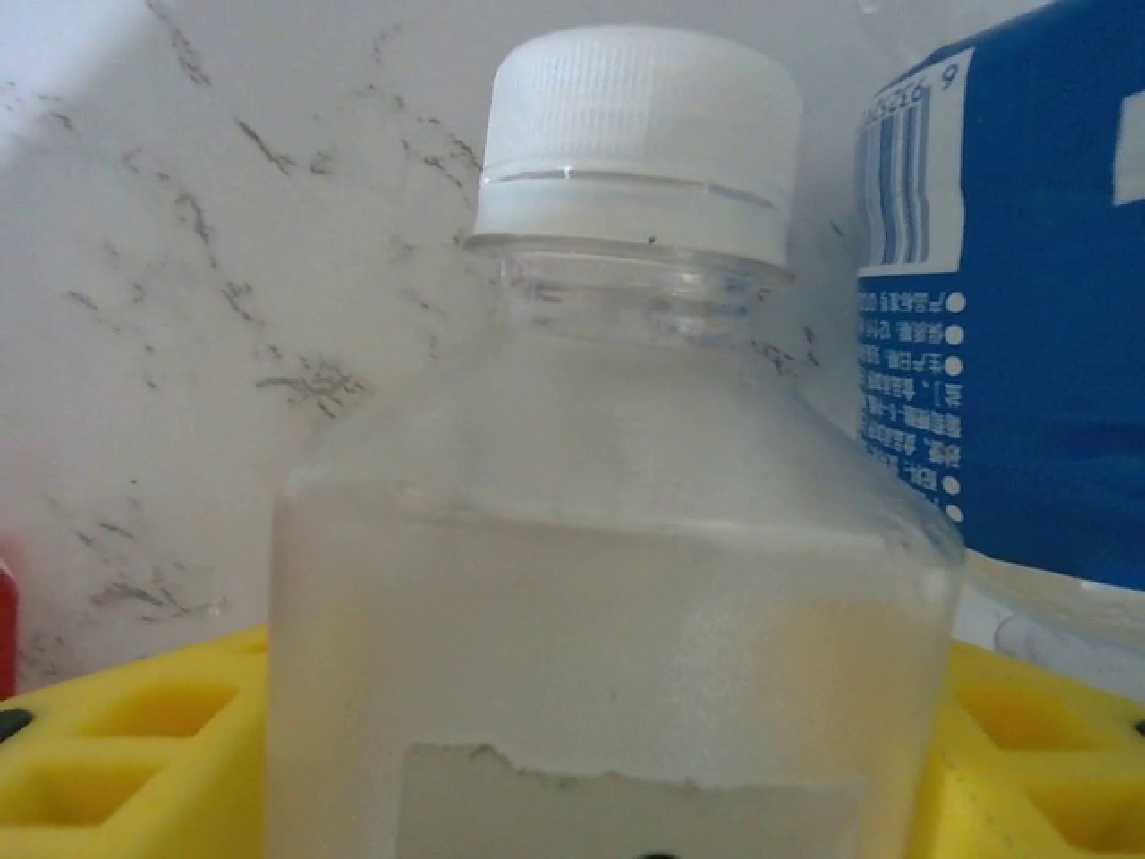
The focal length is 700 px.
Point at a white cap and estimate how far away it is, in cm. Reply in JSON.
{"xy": [639, 135], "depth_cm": 6.3}
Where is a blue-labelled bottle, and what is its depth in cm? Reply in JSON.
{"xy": [1022, 321], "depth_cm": 5.8}
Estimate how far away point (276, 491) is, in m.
0.102
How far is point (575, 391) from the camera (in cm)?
6.5
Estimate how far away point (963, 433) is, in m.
0.064
